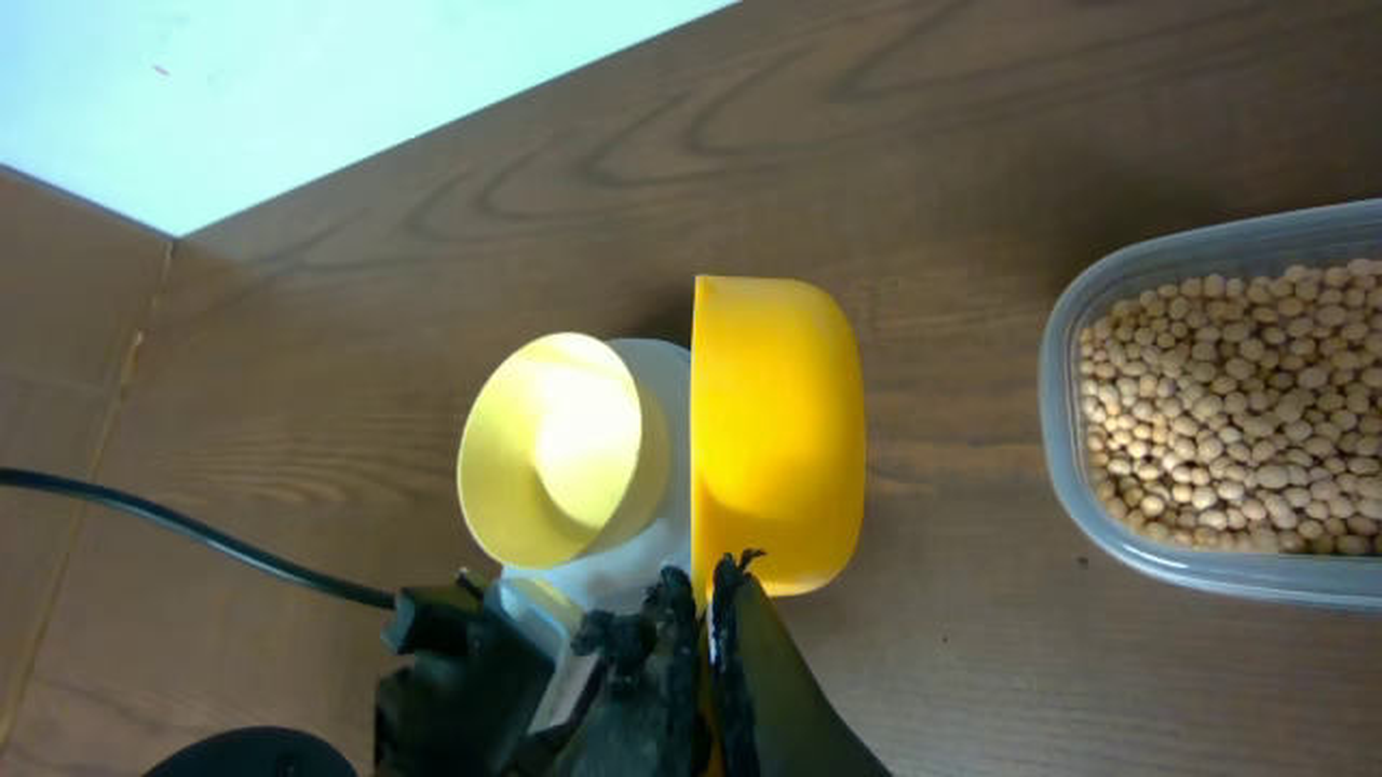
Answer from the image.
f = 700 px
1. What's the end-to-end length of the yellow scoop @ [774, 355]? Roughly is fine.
5 cm
